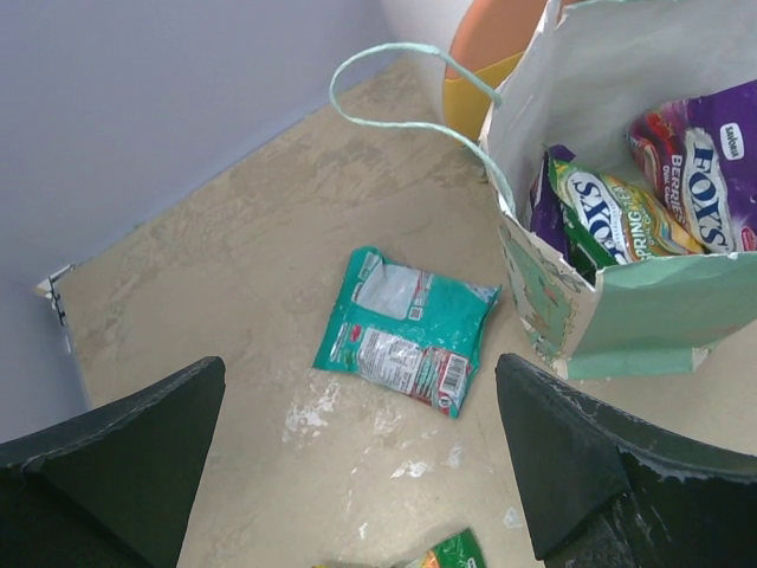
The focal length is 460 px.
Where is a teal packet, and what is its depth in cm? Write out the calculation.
Location: (406, 326)
Edges: (336, 303), (480, 354)
Size in the image = √((480 − 336)² + (354 − 303)²) = 153 px
Actual size ≈ 15.0 cm
Distance from the camera = focal length × actual size ÷ size in the image = 460 × 15.0 ÷ 153 = 45.1 cm
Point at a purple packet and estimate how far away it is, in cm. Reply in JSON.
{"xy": [692, 144], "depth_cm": 31.0}
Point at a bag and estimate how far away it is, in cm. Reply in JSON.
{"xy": [616, 59], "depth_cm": 31.1}
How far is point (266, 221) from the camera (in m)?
0.563
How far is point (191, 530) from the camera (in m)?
0.448
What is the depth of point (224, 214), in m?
0.581
